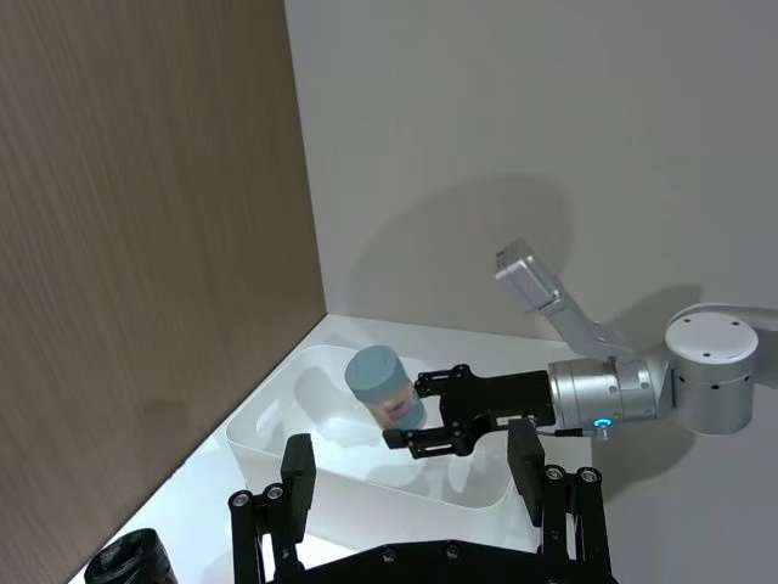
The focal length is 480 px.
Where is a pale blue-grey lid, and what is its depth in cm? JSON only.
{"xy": [377, 376], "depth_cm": 40.4}
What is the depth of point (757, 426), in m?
0.756
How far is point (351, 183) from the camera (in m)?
0.822
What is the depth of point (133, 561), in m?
0.322
